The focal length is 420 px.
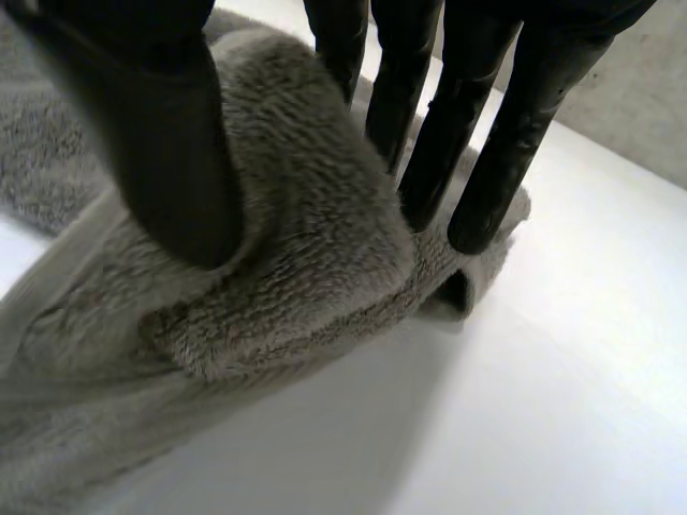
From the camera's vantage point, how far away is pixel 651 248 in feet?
1.623

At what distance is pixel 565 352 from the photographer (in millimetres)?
366

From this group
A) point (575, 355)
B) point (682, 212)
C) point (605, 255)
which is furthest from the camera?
point (682, 212)

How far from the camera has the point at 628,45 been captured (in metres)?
0.574

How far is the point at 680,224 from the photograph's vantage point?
540 mm

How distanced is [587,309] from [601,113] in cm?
36.8

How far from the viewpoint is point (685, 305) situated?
447 mm

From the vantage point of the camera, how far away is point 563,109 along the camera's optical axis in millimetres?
643

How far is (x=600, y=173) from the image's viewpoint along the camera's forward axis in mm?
576

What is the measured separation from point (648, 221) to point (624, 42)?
0.254m

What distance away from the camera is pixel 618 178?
0.577 m

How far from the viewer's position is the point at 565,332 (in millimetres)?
381

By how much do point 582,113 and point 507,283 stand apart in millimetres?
393

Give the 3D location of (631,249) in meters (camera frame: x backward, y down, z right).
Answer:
(-0.484, -0.005, 0.337)

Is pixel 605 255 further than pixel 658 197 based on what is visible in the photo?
No

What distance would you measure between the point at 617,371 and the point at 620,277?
126mm

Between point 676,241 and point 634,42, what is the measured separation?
0.279 meters

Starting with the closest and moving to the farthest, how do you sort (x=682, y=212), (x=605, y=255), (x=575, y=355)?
(x=575, y=355), (x=605, y=255), (x=682, y=212)

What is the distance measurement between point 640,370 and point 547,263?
124 millimetres

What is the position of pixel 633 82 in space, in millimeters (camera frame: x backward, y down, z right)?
(-585, -240, 411)

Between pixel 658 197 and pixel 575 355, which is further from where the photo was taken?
pixel 658 197

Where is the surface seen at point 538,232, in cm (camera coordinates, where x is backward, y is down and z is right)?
(-46.2, -2.4, 21.8)

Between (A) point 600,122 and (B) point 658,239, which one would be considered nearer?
(B) point 658,239
